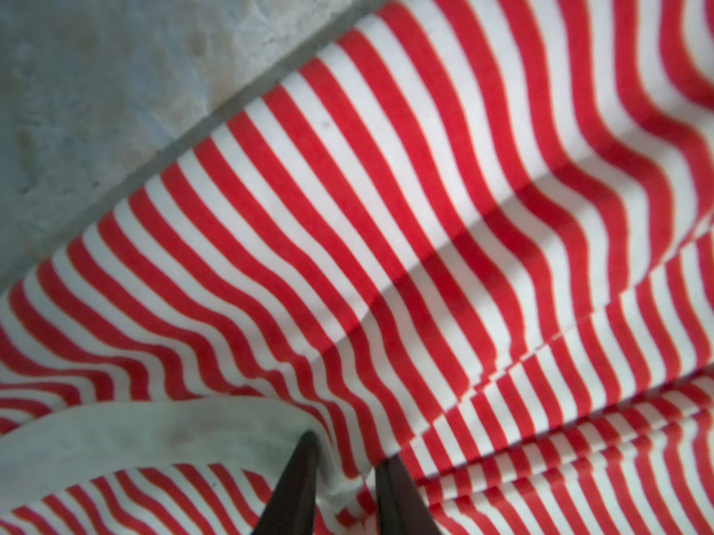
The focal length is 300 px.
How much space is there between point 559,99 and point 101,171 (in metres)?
0.11

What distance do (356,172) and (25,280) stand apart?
0.09 metres

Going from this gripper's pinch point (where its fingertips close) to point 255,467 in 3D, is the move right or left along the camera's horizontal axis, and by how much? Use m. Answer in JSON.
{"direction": "left", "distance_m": 0.029}

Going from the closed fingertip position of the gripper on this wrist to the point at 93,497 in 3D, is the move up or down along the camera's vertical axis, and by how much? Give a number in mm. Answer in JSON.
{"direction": "down", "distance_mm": 24}

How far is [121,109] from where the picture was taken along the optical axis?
0.232 feet

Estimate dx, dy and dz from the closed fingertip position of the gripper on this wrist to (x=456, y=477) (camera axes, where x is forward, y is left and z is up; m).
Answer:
(0.011, -0.039, -0.015)

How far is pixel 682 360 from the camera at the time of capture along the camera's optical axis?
0.316 feet

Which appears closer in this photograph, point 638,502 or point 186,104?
point 186,104

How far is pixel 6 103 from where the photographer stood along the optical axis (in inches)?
2.68

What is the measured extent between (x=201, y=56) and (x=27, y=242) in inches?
2.54

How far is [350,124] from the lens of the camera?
2.86 inches

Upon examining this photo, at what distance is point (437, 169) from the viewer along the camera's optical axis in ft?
0.25

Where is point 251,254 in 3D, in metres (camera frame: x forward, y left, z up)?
(0.081, 0.029, 0.003)

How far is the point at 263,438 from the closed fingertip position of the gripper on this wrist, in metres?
0.03

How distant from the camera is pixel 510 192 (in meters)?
0.08

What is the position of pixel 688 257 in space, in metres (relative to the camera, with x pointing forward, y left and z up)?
(0.085, -0.089, 0.002)

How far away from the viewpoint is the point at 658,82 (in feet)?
0.24

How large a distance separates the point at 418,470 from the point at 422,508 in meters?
0.04

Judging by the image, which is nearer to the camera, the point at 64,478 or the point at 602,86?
the point at 602,86

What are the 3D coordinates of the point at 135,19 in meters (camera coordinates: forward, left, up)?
(0.067, 0.050, 0.053)

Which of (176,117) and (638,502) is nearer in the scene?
(176,117)

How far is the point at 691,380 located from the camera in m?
0.10

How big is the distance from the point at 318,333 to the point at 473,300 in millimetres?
45

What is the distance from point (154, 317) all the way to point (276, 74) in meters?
0.07

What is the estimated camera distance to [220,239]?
0.256 feet
